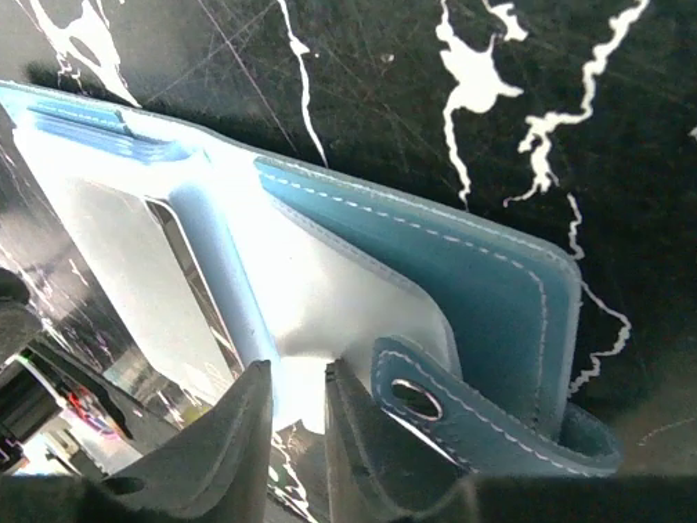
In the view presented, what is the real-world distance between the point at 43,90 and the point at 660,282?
0.477ft

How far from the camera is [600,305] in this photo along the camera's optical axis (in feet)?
0.294

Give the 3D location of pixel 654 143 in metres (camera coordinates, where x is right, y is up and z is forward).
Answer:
(0.034, 0.013, 0.070)

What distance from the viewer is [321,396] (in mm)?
152

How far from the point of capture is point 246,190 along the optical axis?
0.386ft

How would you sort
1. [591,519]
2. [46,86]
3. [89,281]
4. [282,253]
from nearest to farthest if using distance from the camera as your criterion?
[591,519], [282,253], [46,86], [89,281]

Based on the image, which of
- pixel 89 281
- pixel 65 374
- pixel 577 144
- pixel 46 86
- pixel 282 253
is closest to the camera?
pixel 577 144

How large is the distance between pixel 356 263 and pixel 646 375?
0.162 feet

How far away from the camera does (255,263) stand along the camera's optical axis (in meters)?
0.132

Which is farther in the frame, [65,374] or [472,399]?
[65,374]

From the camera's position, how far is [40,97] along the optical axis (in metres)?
0.149

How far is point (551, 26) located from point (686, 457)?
0.240ft

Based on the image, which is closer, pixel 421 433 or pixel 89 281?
pixel 421 433

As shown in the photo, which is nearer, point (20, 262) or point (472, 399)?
point (472, 399)

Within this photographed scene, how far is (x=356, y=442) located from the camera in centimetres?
9.0

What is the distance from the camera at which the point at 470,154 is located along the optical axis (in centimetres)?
8.6

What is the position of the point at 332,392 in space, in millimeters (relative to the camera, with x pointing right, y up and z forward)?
(-3, -26, 118)

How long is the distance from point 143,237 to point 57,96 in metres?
0.043

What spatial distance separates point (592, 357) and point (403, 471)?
0.039 meters

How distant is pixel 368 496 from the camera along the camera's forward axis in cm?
6.7

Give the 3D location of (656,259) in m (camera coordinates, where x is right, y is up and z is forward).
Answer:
(0.039, 0.000, 0.079)

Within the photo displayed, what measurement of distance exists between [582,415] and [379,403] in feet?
0.118

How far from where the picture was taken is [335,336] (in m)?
0.130
